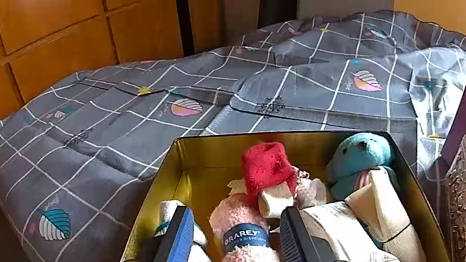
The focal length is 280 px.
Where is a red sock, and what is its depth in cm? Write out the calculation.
Pixel: (266, 166)
Opposite edges: (243, 181), (290, 163)
Apparent size = √((290 - 243)² + (181 - 163)²) = 50 px
Physical size ≈ 5.2 cm
Depth = focal length × physical size / apparent size = 280 × 5.2 / 50 = 29.1 cm
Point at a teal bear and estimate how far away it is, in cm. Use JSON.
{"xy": [358, 157], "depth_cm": 28.6}
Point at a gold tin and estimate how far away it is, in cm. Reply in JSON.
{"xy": [169, 175], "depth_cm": 34.0}
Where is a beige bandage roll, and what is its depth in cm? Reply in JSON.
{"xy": [386, 217], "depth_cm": 22.5}
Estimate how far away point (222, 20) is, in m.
1.451
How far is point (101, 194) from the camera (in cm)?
36.0
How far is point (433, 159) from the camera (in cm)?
35.1
